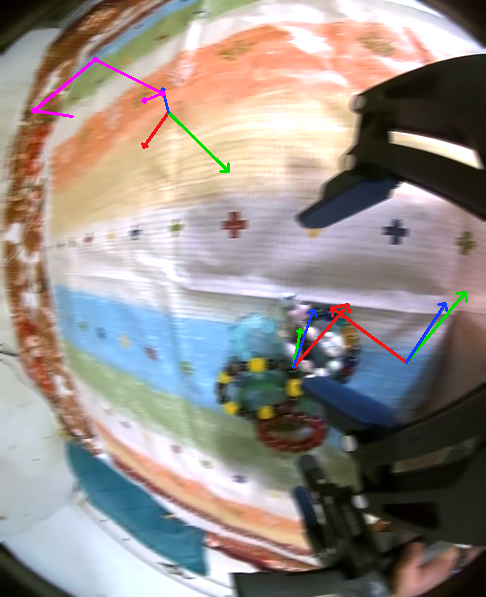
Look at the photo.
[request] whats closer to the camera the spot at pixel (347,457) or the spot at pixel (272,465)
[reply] The spot at pixel (347,457)
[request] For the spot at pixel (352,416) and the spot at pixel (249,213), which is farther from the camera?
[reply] The spot at pixel (249,213)
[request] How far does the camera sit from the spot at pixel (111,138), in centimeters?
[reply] Approx. 21.1 cm
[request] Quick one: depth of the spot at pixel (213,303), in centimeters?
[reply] Approx. 19.5 cm
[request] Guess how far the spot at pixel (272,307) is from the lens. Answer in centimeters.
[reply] Approx. 17.3 cm
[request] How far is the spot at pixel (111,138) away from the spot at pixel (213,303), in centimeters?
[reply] Approx. 26.6 cm
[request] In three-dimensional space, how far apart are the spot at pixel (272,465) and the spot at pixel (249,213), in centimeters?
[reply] Approx. 27.0 cm
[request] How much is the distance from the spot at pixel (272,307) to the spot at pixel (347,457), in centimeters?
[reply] Approx. 17.5 cm
